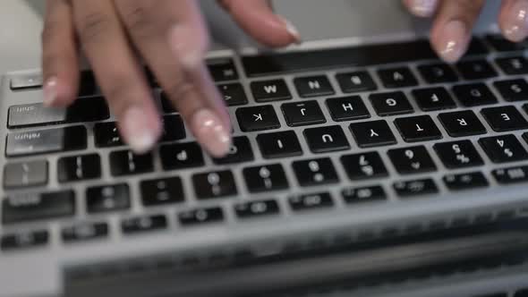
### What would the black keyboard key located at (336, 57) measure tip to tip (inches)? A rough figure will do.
3 inches

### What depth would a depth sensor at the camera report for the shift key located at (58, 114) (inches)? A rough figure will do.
14 inches

